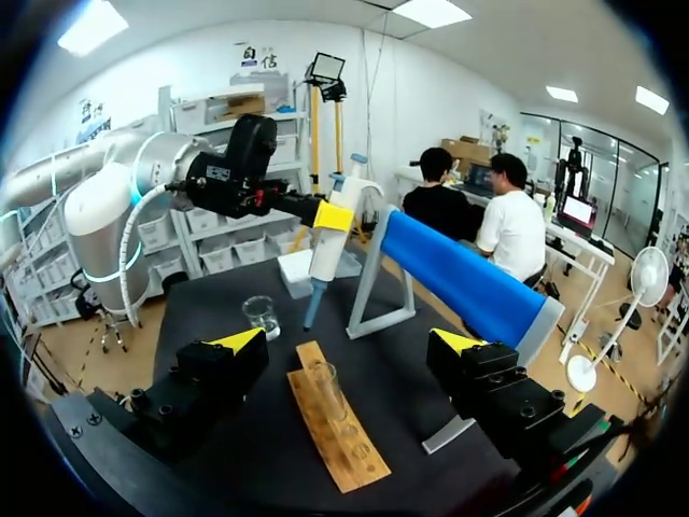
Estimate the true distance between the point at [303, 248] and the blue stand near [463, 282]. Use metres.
1.93 metres.
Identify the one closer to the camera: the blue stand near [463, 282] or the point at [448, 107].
The blue stand near [463, 282].
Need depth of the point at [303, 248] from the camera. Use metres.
2.08 metres.
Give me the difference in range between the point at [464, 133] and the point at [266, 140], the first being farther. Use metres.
2.82 metres.
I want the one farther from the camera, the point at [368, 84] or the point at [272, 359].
The point at [368, 84].
